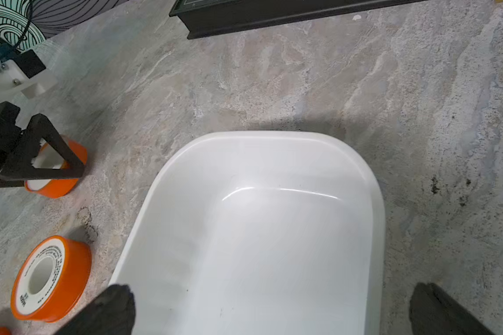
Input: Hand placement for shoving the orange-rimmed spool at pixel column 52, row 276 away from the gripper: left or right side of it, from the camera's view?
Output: Right.
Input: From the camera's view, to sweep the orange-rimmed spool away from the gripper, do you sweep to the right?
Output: No.
